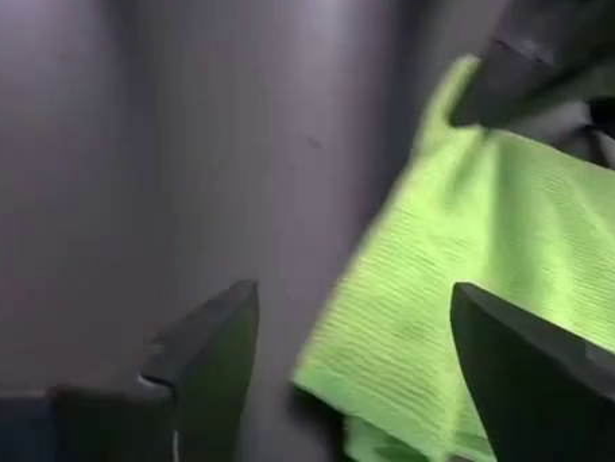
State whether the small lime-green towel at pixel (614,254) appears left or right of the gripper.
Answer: right
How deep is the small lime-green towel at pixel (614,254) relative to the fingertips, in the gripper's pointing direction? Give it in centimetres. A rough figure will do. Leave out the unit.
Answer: 8
